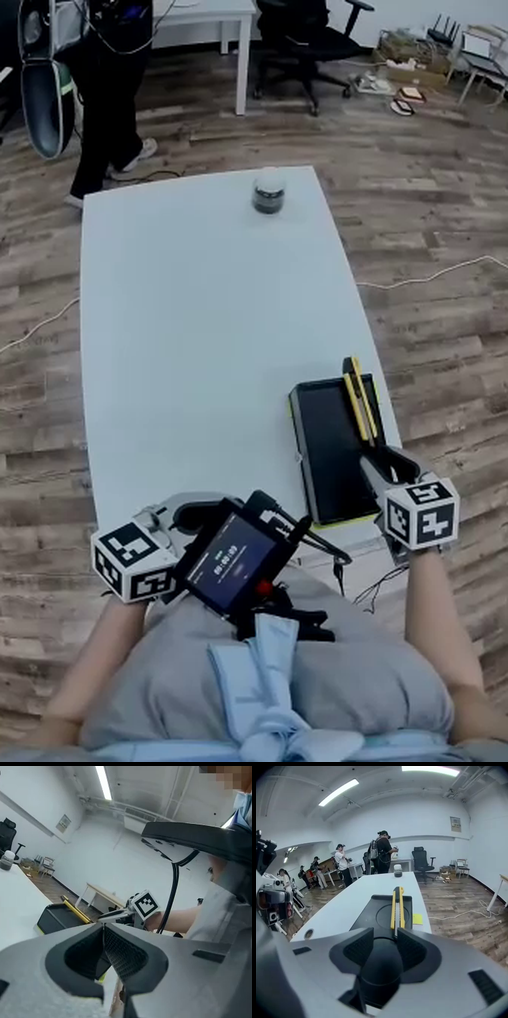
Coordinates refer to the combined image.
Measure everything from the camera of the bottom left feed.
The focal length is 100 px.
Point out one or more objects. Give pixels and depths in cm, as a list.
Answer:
- knife (76,911): 32.4 cm

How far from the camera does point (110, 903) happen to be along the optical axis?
9.903ft

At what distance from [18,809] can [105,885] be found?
320.0cm

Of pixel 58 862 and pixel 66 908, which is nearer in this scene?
pixel 66 908

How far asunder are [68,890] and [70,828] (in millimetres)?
2302

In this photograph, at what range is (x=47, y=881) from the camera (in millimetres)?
2484

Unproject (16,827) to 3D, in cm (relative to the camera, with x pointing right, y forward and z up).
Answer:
(-258.2, 118.4, 148.7)

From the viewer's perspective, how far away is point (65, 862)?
304.9 centimetres

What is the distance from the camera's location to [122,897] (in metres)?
3.051

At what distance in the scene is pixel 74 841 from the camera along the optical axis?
306.2 centimetres

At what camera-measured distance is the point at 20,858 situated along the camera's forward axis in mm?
1756

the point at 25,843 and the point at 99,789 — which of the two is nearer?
the point at 25,843

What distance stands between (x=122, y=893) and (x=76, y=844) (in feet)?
7.926

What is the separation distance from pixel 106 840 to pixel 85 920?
3.339 metres

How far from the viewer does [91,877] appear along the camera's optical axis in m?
3.055

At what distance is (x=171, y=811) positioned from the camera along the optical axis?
2.161m

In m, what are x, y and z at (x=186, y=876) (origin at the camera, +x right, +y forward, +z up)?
(1.914, 3.047, 0.440)

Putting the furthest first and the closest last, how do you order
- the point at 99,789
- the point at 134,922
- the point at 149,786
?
the point at 99,789
the point at 149,786
the point at 134,922
